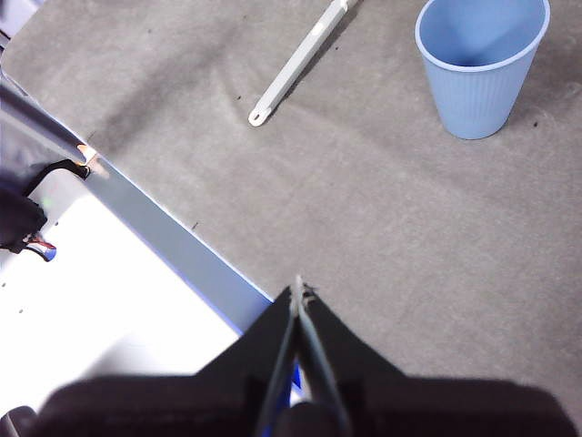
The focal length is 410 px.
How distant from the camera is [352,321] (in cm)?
34.0

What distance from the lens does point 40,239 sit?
48.2 cm

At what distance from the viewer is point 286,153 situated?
0.423 meters

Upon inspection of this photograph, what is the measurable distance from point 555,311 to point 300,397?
0.667ft

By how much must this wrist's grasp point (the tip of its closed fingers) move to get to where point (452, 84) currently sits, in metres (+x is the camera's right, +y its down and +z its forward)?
(0.104, -0.116, 0.144)

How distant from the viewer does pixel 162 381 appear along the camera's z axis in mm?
57

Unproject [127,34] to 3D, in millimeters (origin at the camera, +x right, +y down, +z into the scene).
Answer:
(-241, -259, 583)

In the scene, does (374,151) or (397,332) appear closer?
(397,332)

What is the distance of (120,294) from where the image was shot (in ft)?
1.383

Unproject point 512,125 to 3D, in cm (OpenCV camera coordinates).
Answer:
(18.4, -7.9, 35.4)

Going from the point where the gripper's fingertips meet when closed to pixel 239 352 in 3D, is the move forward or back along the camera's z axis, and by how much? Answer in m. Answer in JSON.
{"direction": "back", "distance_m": 0.046}

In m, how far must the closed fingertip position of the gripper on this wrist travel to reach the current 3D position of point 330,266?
0.232

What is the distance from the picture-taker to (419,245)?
1.128ft

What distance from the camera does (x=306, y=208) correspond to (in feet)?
1.286

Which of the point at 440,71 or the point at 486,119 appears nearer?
the point at 440,71

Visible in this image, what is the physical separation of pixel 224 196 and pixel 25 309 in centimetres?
25.8

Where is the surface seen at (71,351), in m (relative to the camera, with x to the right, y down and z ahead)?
(-0.230, 0.137, 0.418)

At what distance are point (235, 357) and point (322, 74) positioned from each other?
404 mm

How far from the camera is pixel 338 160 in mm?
399

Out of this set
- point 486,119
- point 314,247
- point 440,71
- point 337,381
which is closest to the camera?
point 337,381

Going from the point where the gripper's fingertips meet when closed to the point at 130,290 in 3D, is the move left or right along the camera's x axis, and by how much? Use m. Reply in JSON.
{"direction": "left", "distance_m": 0.171}

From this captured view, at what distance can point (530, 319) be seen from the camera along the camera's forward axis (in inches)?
11.75

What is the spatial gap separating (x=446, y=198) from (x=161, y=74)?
38.9 cm

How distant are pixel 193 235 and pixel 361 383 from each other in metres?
0.382

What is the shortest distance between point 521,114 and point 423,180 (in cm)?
9.9

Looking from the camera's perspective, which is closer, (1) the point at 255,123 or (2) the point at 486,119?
(2) the point at 486,119

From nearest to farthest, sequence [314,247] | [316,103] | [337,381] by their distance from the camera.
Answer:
[337,381] → [314,247] → [316,103]
